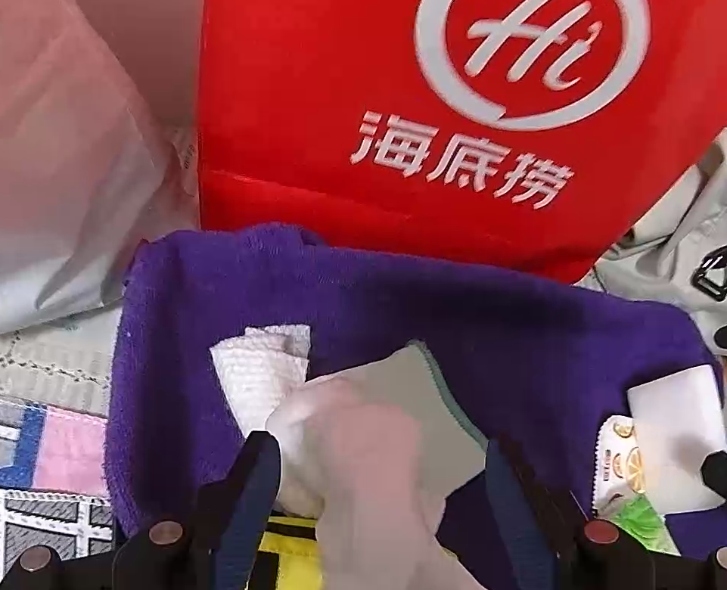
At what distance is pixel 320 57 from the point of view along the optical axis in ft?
0.494

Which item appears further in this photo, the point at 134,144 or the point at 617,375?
the point at 617,375

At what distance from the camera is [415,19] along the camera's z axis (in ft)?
0.446

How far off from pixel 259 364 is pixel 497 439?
114 mm

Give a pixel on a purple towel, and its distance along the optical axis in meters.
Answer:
(542, 343), 0.257 meters

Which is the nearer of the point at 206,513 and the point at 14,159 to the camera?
the point at 206,513

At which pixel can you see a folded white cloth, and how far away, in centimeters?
(262,365), 19.1 centimeters

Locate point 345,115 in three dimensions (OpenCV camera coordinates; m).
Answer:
(-0.007, -0.070, 0.172)

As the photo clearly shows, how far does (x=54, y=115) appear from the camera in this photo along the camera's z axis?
126 mm

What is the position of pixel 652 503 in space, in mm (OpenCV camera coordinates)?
(170, 121, 215)

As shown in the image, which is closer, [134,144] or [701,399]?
[134,144]

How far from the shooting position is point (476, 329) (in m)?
0.246

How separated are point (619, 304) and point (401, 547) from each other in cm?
21.2

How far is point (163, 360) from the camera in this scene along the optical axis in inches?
6.85

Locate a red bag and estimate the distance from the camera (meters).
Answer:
(467, 26), 0.137 meters

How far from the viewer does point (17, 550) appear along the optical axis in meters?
0.132

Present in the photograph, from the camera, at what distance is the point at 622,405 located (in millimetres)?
250

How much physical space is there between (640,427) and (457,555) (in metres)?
0.139

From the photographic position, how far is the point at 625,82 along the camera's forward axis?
147 millimetres

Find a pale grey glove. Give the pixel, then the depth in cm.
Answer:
[382,480], 13.0 cm

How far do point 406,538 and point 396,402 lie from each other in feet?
0.254
